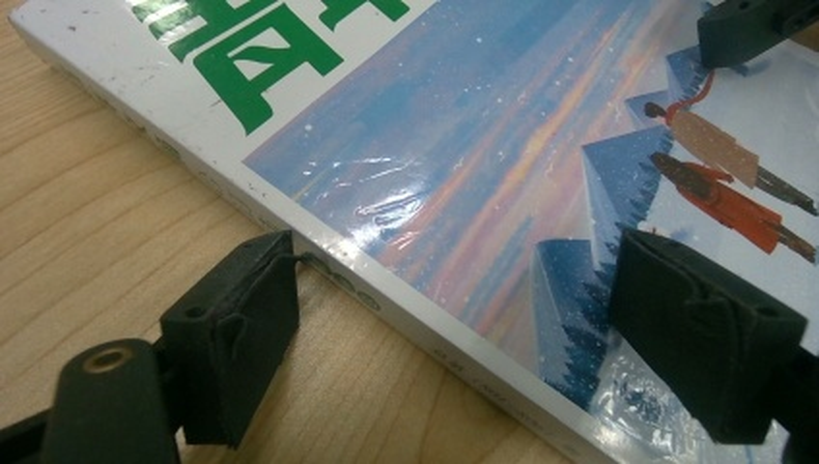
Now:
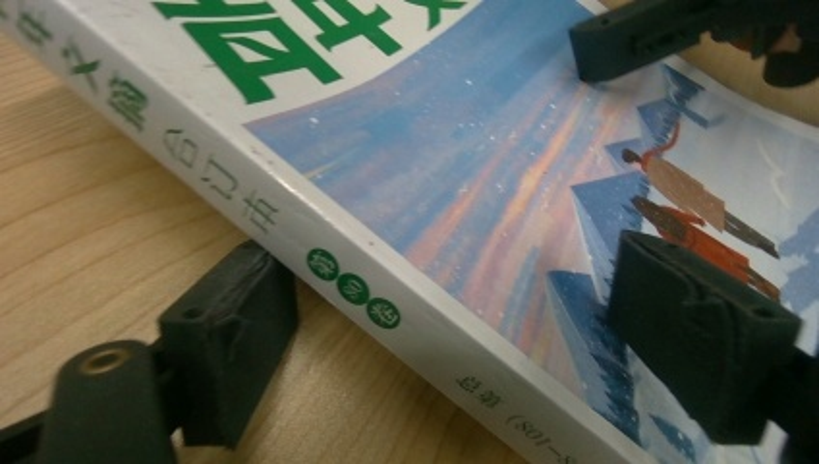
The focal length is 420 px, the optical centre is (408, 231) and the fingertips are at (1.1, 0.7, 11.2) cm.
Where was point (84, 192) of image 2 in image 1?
[108, 150]
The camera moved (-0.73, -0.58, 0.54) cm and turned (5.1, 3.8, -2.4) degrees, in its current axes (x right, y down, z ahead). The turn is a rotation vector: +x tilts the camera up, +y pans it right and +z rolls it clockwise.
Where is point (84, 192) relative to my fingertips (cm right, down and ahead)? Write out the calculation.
Match in image 1: (108, 150)
Lens distortion: small, but the point shifts too little to triangulate reliably
Depth: about 10.3 cm
Right of the camera: about -8.1 cm
Down from the camera: about -1.0 cm
From the fingertips = (right, down, depth) - fingertips = (-8.1, -1.0, 10.3) - (1.1, 0.7, 11.2) = (-9.2, -1.7, -0.9) cm
Would the fingertips close on that exact spot? no
